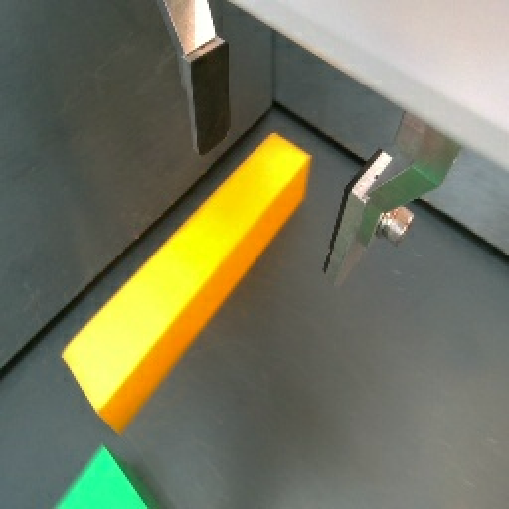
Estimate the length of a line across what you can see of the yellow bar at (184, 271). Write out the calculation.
Real size: about 5.3 cm
Edge pixels: (159, 251), (223, 302)
Size in the image = sqrt((223 - 159)^2 + (302 - 251)^2) = 82 px
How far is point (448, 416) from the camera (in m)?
0.197
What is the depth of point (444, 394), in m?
0.203
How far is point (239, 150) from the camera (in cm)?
30.8
